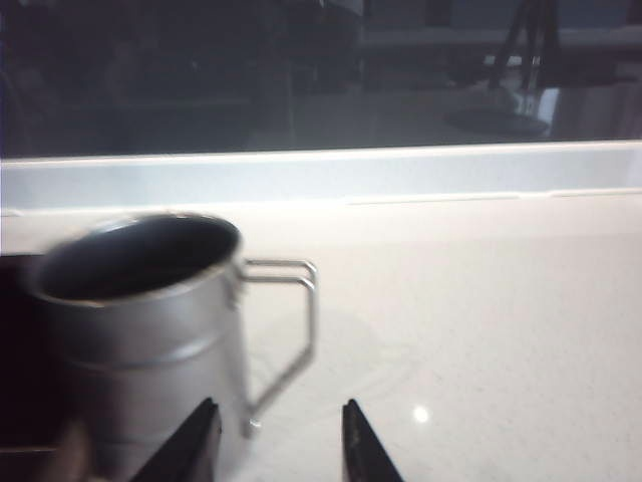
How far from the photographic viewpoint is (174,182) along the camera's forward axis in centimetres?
48.1

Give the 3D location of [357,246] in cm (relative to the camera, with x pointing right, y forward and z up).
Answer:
(2.8, 40.8, -0.6)

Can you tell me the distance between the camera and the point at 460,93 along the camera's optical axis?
1.591 feet

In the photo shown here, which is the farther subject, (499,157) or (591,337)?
(499,157)

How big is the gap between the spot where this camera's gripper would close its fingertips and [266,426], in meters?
0.145

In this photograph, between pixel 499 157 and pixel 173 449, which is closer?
pixel 173 449

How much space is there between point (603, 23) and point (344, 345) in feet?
1.424

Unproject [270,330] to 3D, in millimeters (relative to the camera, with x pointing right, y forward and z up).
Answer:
(-37, 298, -60)

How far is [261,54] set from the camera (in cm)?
45.8

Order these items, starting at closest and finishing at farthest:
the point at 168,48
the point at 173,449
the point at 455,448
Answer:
the point at 173,449
the point at 455,448
the point at 168,48

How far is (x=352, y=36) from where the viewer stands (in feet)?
1.496

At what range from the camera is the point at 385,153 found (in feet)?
1.584

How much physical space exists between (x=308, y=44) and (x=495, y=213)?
0.255 meters

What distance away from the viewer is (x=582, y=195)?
51.1 cm

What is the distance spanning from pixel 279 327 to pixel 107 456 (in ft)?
0.488

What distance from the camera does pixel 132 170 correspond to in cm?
47.5

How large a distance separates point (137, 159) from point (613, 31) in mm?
507

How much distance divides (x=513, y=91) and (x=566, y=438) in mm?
377

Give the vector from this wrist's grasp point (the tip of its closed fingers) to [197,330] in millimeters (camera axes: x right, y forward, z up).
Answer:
(-33, 50, 8)

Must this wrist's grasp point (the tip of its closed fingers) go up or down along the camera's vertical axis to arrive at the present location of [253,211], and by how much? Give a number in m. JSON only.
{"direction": "up", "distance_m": 0.067}

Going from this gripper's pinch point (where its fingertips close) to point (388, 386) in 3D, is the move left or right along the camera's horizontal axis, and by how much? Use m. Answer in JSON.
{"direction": "right", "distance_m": 0.043}

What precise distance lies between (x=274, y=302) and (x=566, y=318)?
0.653 feet

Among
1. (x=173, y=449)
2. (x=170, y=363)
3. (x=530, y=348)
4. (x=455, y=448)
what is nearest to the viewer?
(x=173, y=449)

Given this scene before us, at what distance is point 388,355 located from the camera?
0.897 ft

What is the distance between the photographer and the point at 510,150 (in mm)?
487

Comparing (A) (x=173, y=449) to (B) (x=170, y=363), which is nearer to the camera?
(A) (x=173, y=449)

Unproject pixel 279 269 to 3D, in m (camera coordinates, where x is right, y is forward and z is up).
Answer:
(-0.039, 0.371, -0.024)
